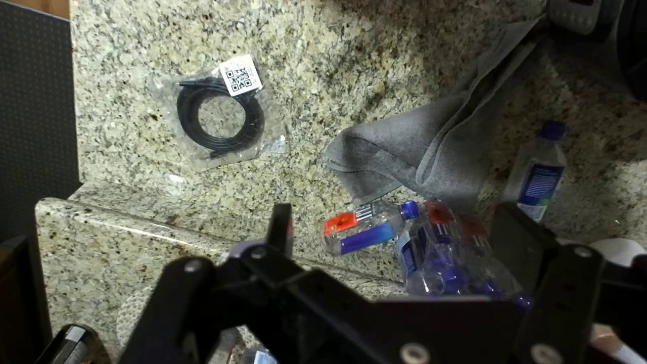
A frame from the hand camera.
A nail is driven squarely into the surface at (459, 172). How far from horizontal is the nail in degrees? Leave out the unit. 45
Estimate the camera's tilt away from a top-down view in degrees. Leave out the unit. 31
